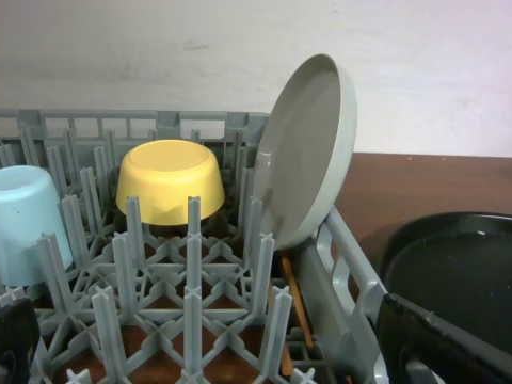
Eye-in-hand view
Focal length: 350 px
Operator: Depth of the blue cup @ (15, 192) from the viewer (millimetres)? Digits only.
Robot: 261
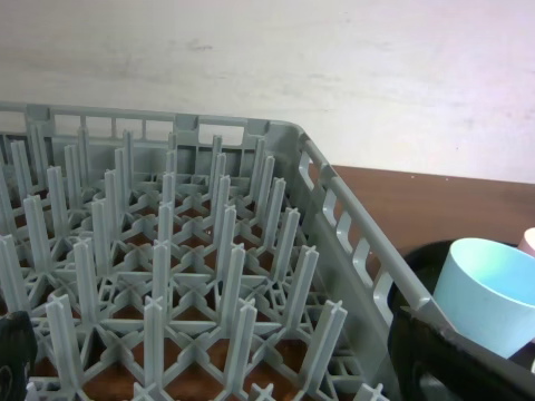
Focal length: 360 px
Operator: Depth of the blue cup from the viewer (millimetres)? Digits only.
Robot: 246
